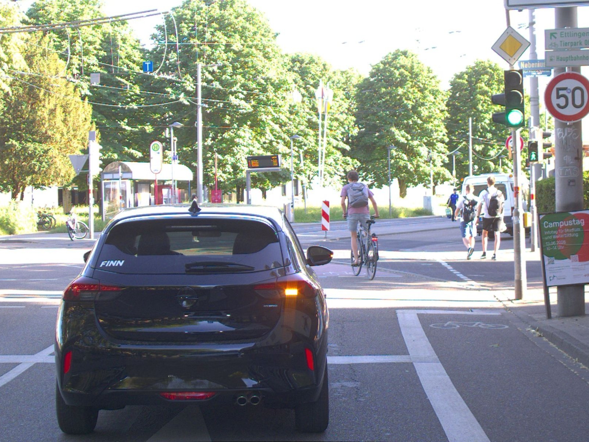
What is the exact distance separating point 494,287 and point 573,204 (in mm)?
14785

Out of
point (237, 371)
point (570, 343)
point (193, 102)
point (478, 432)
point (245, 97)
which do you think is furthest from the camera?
point (193, 102)

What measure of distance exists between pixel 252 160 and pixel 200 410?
6675cm

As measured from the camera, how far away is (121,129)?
245 ft

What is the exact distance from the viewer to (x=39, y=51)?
199ft

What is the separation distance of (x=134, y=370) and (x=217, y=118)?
217 feet

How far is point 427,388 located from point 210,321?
3.24 m

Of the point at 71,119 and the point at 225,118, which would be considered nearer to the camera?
the point at 71,119

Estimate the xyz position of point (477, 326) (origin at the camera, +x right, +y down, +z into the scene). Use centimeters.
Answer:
(212, 121, 1464)

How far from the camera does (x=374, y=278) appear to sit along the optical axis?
22.7 metres

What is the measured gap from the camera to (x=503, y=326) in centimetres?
1462

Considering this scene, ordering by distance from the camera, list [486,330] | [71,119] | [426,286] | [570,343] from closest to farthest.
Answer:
1. [570,343]
2. [486,330]
3. [426,286]
4. [71,119]

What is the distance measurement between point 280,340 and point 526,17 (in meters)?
11.7

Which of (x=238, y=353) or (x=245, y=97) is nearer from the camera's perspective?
(x=238, y=353)

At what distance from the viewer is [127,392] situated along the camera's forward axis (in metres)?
7.10

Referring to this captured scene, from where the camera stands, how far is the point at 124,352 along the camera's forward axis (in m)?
7.25

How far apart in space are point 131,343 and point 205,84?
63694 millimetres

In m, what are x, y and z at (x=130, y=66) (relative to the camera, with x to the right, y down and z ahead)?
(-10.33, -9.70, 79.40)

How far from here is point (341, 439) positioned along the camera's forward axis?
7.79 meters

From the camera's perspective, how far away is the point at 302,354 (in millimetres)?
7290

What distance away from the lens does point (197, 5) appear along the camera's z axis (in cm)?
7234

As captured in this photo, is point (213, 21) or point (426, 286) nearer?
point (426, 286)

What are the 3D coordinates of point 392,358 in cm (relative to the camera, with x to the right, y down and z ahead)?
(91, 127, 1175)
